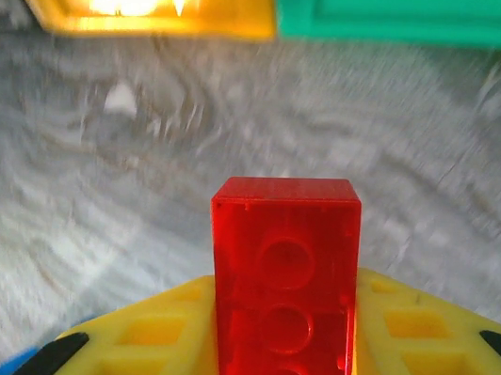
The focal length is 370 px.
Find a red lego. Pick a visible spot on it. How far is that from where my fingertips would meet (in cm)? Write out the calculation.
Where the fingertips would meet: at (283, 292), depth ≈ 9.3 cm
Red lego: at (284, 232), depth ≈ 7.4 cm
Ahead = object depth − fingertip depth = 7.4 − 9.3 = -1.9 cm
Right of the fingertips ≈ 0.0 cm
Down from the fingertips ≈ -1.9 cm
Distance = √(ahead² + right² + down²) = √((-1.9)² + 0.0² + (-1.9)²) = 2.7 cm
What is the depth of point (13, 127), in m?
0.223
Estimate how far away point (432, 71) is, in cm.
17.7
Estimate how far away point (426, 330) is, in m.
0.070
